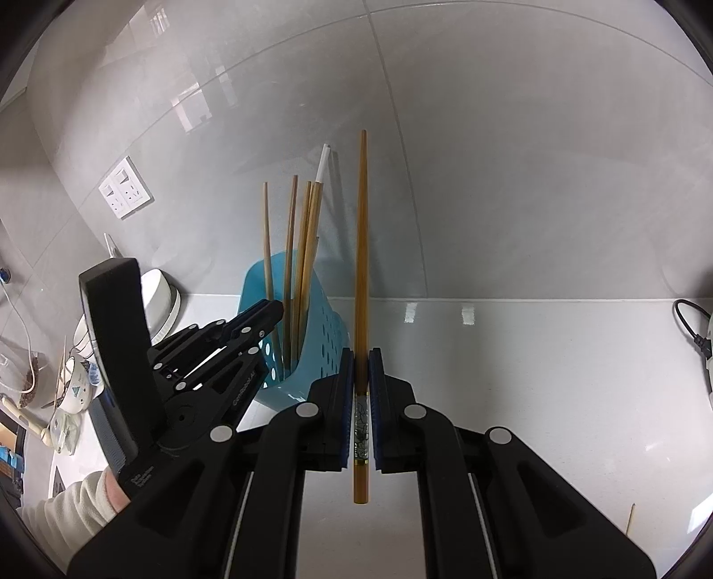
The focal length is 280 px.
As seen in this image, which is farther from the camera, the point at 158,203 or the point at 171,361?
the point at 158,203

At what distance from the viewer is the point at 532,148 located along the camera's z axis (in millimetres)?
181

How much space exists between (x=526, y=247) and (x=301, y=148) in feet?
0.848

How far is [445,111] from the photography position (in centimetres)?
18.1

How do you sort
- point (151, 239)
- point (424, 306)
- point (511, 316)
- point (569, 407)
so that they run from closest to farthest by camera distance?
point (569, 407), point (511, 316), point (424, 306), point (151, 239)

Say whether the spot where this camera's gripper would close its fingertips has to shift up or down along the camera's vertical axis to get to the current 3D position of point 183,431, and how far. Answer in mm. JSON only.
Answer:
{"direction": "down", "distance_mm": 30}

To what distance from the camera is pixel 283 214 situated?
0.309 m

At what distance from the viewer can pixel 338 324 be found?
0.351 meters

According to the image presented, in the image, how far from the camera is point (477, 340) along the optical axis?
310mm

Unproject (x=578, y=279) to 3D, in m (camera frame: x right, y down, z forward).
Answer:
(0.273, -0.014, 0.268)

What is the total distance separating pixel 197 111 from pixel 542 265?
16.97 inches

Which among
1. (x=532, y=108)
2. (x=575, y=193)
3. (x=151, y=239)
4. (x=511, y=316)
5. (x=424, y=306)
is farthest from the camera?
(x=151, y=239)

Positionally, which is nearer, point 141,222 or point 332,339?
point 332,339

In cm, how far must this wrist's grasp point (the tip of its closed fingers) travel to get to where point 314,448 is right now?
6.4

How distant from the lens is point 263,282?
0.313 meters

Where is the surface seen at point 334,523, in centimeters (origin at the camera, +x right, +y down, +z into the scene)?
(-2.9, 24.4, 20.9)

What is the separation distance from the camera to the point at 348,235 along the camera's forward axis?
31.4cm

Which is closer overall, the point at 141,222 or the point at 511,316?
the point at 511,316

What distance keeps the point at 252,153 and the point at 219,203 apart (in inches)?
3.98

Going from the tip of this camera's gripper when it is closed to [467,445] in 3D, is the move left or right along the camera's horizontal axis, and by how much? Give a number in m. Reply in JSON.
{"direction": "right", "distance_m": 0.031}

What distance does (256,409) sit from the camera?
1.059ft

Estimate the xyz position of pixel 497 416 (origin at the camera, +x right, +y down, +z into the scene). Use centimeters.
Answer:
(14.4, 13.5, 24.4)

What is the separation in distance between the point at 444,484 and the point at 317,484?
26.6cm

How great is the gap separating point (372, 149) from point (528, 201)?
15.7 centimetres

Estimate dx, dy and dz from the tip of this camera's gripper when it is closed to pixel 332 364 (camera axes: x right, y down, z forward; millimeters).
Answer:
(-32, 41, 149)

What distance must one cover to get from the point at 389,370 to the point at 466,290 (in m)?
0.142

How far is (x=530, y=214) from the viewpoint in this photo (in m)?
0.231
